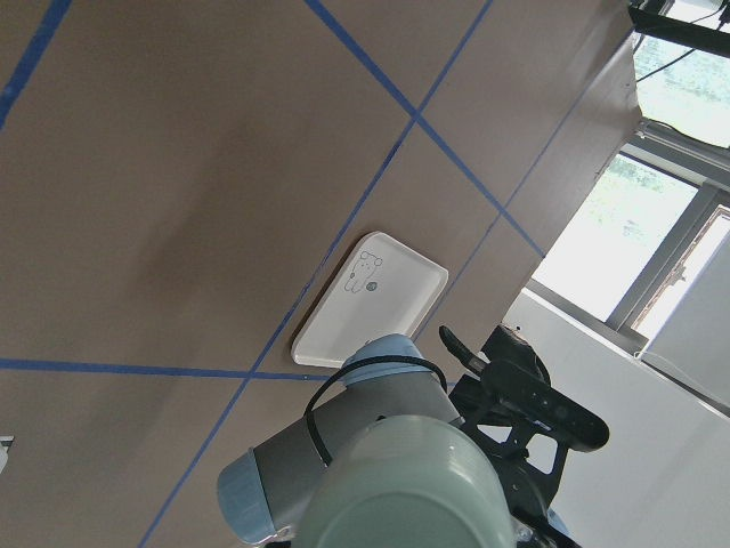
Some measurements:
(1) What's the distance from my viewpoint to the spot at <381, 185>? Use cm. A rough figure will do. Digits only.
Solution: 68
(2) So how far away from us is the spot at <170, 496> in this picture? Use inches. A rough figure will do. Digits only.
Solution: 29
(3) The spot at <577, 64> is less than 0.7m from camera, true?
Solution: no
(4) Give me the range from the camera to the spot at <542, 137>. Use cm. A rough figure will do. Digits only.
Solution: 94
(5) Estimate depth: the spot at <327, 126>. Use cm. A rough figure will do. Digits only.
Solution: 56
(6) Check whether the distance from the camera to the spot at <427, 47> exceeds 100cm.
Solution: no
